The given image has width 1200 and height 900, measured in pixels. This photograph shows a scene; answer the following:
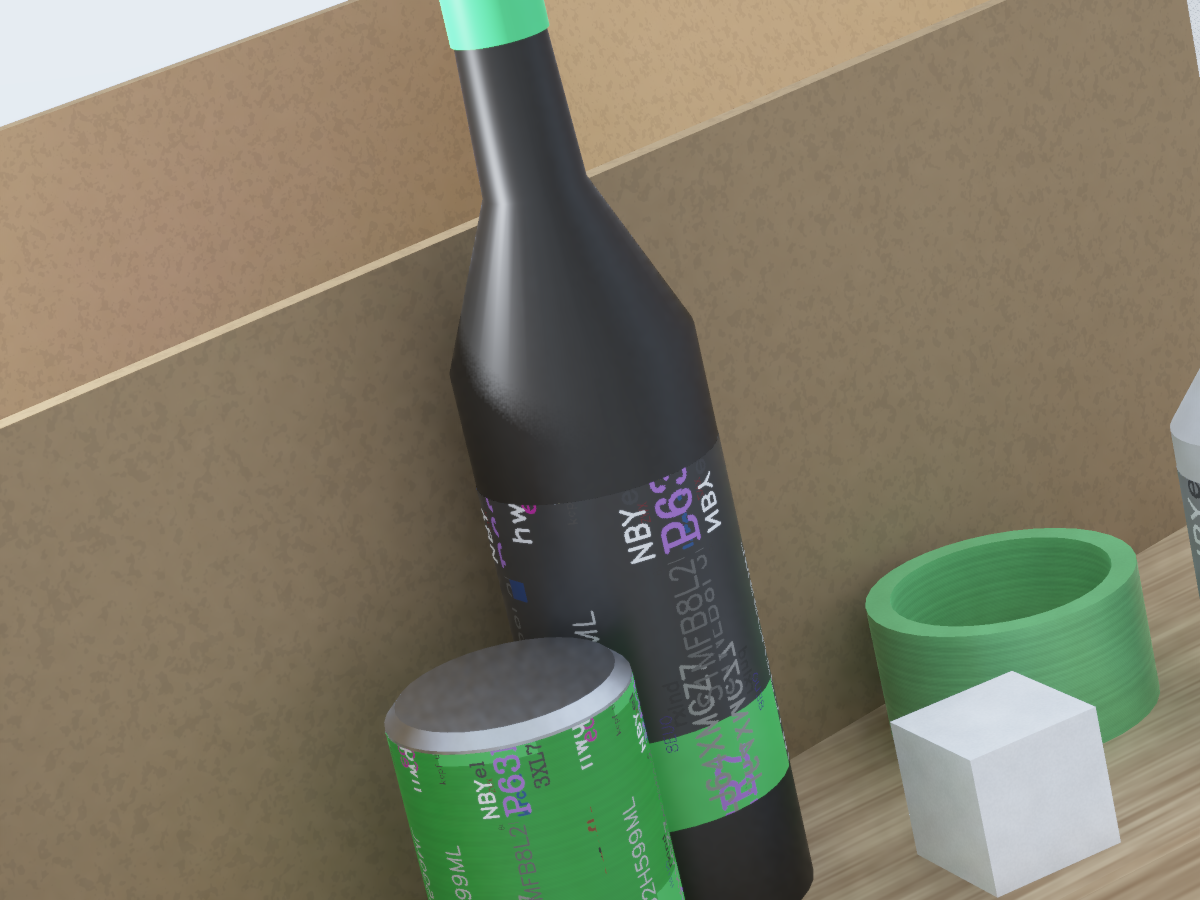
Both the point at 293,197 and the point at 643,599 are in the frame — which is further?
the point at 293,197

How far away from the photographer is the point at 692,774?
1040 mm

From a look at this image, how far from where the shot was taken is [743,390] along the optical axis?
1147 millimetres

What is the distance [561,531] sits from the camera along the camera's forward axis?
3.338 ft

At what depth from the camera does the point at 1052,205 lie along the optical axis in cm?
124.0

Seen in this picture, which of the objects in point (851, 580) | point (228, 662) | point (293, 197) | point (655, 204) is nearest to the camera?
point (228, 662)

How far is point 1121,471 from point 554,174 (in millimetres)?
354

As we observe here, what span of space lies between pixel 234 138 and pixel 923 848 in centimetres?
54.0

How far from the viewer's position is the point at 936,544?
3.990 feet

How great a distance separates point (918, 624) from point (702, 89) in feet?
1.35

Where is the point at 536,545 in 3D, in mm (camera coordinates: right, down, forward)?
(-19, 29, 1023)

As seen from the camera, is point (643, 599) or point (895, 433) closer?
point (643, 599)

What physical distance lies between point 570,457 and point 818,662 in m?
0.21

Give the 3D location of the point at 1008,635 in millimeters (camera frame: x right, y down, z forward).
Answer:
(133, 61, 1117)

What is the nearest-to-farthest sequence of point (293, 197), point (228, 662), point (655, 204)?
point (228, 662), point (655, 204), point (293, 197)

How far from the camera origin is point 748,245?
1.14m

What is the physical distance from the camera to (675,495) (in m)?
1.02

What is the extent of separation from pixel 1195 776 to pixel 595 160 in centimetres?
55.5

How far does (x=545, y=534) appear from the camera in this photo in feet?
3.35

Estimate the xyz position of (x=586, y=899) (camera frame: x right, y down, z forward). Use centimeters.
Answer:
(-0.4, 12.9, 98.0)

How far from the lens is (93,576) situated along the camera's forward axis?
3.231 ft

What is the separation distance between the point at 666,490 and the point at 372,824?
144mm

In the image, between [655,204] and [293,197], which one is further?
[293,197]
